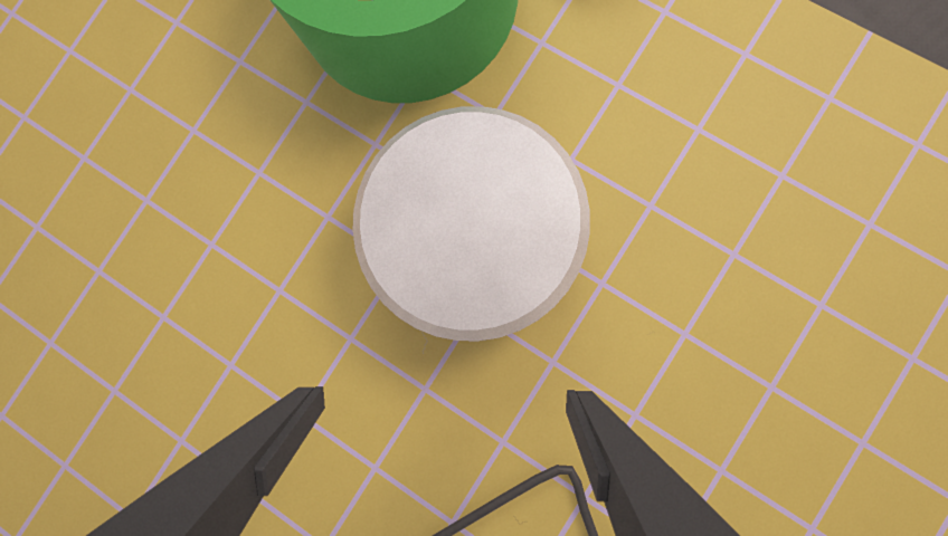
1. In the wrist-mounted camera's picture, how far above or below the tool's aim does the can appear, in centimetres? Reply in plain English.
The vertical component of the can's offset from the gripper axis, in the wrist image, is 5cm up.
2. What about the point at (x=30, y=490), within 9cm of the jaw tips? (yes/no)
no
3. What lateral offset separates the point at (x=18, y=336) from the gripper's fingertips, in centimetres? Reply in plain English.
To be in line with the point at (x=18, y=336), the fingertips should slide 20cm to the left.
